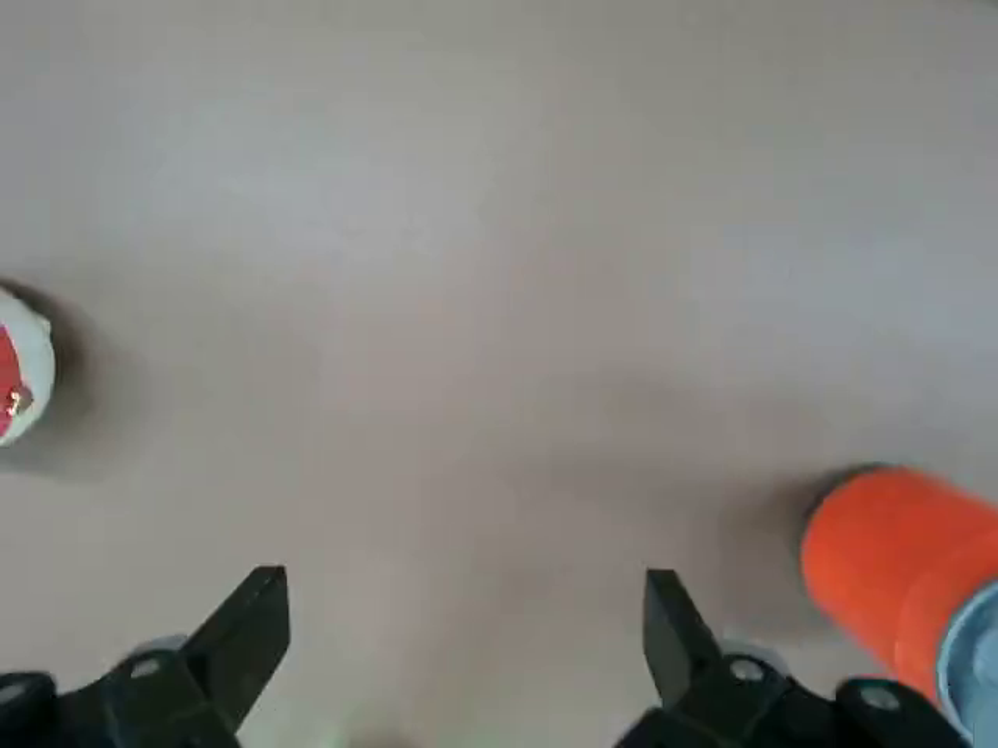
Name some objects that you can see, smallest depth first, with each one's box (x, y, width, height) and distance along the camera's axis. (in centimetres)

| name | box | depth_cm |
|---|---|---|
| orange cylindrical container | [802, 466, 196, 237] | 50.5 |
| red and white object | [0, 290, 56, 156] | 55.2 |

